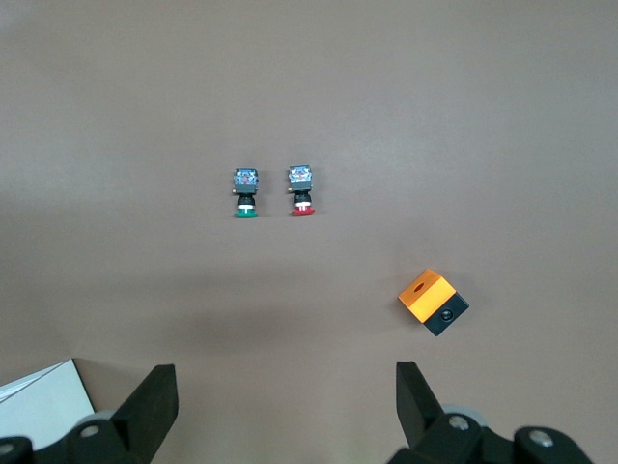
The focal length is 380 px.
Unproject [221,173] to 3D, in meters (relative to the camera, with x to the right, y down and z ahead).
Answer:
(-0.152, -0.102, 0.635)

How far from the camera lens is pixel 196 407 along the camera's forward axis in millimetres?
672

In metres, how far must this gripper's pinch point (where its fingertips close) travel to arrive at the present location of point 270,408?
0.57

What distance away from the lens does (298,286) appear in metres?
0.65

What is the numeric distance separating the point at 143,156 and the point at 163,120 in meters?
0.07

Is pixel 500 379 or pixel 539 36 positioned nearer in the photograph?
pixel 539 36

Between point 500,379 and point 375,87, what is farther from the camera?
point 500,379

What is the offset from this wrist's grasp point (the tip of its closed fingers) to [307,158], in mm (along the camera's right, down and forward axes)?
(5, -187, 467)

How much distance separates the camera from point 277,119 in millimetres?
626

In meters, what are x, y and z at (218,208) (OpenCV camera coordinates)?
(-0.158, -0.043, 0.640)

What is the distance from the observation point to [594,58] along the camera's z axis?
2.001 ft

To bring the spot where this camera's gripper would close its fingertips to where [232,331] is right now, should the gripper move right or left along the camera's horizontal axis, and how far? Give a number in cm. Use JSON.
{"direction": "left", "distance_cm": 12.8}

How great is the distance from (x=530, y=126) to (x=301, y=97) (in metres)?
0.39

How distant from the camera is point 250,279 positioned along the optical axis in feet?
2.13

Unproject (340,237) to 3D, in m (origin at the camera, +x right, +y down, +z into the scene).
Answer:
(0.050, 0.006, 0.641)

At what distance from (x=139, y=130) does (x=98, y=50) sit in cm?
14.7

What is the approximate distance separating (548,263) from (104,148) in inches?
31.04

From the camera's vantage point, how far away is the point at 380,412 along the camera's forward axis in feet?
2.20

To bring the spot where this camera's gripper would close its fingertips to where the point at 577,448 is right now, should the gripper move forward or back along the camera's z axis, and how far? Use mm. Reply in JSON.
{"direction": "back", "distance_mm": 68}

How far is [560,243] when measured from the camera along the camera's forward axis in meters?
0.64

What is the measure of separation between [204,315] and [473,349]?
0.48 metres

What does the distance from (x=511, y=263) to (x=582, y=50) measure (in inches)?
14.47

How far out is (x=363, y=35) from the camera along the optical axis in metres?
0.61

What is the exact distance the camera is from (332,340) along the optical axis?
65.8 centimetres
